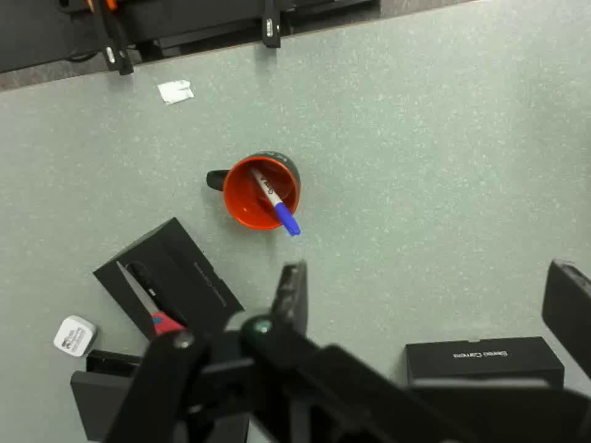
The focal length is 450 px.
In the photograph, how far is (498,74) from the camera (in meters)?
0.54

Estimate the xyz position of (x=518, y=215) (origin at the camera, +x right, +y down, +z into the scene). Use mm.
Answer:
(301, -8, 588)

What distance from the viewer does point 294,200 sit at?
0.54 m

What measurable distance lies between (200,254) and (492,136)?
0.43 m

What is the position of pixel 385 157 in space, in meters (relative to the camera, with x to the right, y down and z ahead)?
(0.119, -0.085, 0.585)

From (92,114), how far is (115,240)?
6.93 inches

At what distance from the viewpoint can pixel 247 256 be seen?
0.66 m

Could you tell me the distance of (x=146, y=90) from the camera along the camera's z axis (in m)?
0.60

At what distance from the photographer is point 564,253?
59.6 centimetres

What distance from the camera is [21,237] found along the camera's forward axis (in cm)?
68.6

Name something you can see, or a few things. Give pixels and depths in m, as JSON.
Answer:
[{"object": "pen", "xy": [275, 202], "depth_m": 0.541}, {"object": "table", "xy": [433, 154], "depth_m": 0.576}]

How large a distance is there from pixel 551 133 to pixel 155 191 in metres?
0.53

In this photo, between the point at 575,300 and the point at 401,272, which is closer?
the point at 575,300

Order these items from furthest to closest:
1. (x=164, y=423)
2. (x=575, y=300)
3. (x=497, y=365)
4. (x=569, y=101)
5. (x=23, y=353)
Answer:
1. (x=23, y=353)
2. (x=497, y=365)
3. (x=569, y=101)
4. (x=575, y=300)
5. (x=164, y=423)

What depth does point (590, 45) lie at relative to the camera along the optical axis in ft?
1.68

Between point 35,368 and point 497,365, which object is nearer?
point 497,365

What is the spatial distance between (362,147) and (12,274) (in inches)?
21.48

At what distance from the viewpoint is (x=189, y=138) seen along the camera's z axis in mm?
609
